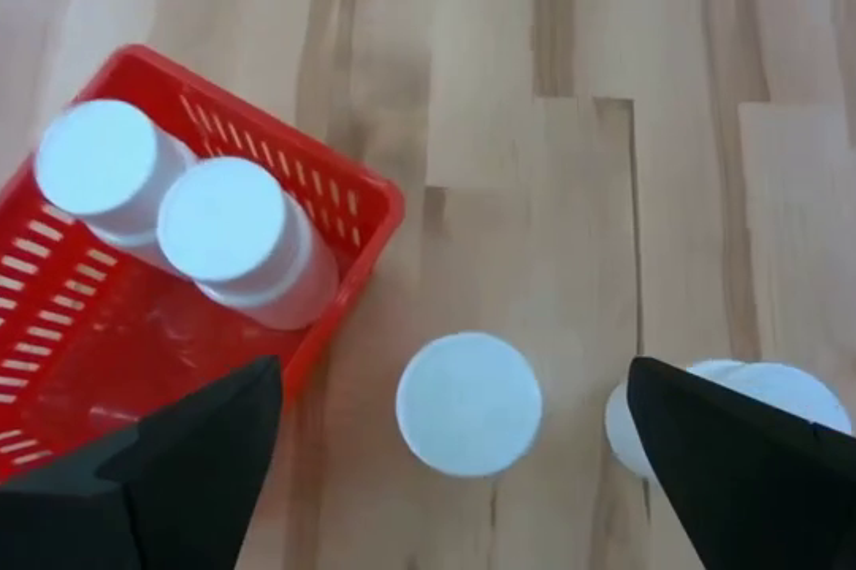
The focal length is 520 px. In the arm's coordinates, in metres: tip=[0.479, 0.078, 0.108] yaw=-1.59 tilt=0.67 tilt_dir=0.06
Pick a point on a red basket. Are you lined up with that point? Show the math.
Red basket: pixel (89, 342)
Going straight down, the gripper lands at: (457, 391)
Offset right in the image ≈ -0.147 m
Offset up in the image ≈ 0.029 m
Image right, in the arm's axes = (cos(yaw), sin(yaw)) = (cos(-1.59), sin(-1.59)) = (-0.019, -1.000)
Image up, in the arm's axes = (-sin(yaw), cos(yaw)) = (1.000, -0.019)
Move = offset right × image right + offset up × image up = -0.147 × (-0.019, -1.000) + 0.029 × (1.000, -0.019) = (0.032, 0.146) m
Target = tip + move = (0.479, 0.078) + (0.032, 0.146) = (0.511, 0.224) m
Distance to move = √(0.032² + 0.146²) = 0.149 m
Lined up (within 0.02 m)? 0.149 ≥ 0.02, so no
